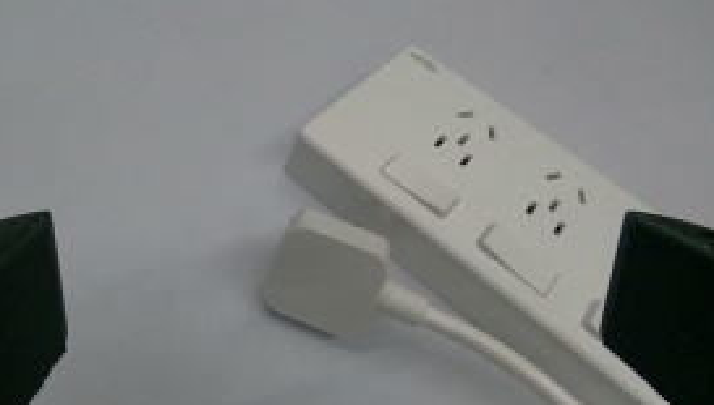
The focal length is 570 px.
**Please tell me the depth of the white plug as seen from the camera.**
About 17.9 centimetres.

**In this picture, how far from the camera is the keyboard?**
Keyboard not visible.

